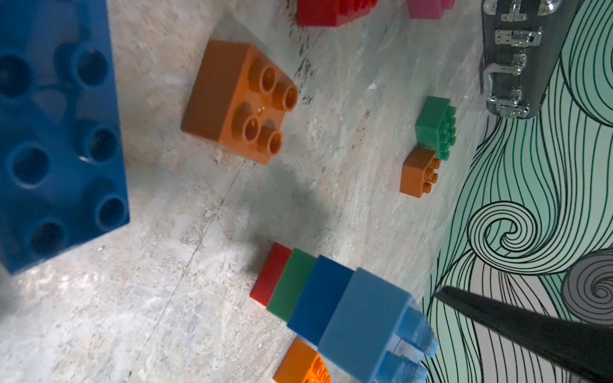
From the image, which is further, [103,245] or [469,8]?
[469,8]

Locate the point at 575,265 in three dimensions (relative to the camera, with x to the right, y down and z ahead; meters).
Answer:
(0.438, 0.118, 0.746)

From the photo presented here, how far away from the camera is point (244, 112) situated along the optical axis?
123 millimetres

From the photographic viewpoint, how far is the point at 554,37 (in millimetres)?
503

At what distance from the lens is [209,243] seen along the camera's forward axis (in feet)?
0.521

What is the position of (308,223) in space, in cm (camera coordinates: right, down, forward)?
(-0.1, 1.9, 24.2)

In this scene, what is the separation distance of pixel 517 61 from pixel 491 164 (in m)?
0.315

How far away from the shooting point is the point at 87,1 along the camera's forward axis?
0.065m

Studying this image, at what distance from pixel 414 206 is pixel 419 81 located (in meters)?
0.170

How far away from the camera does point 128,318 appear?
0.421 feet

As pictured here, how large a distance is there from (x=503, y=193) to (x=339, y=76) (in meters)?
0.665

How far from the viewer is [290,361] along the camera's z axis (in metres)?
0.269

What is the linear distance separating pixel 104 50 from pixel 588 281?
84.8 cm

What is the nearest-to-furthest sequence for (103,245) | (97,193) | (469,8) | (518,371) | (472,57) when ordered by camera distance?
(97,193)
(103,245)
(469,8)
(472,57)
(518,371)

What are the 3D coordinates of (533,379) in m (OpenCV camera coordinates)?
(0.380, 0.308, 0.751)

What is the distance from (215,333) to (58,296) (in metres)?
0.096

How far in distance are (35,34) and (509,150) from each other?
842 millimetres

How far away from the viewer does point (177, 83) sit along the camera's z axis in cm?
11.9

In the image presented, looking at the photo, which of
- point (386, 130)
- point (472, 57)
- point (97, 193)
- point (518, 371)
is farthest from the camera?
point (518, 371)

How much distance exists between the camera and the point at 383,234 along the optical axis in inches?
15.73

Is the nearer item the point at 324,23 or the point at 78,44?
the point at 78,44

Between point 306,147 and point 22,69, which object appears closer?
point 22,69

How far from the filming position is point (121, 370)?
0.132 meters
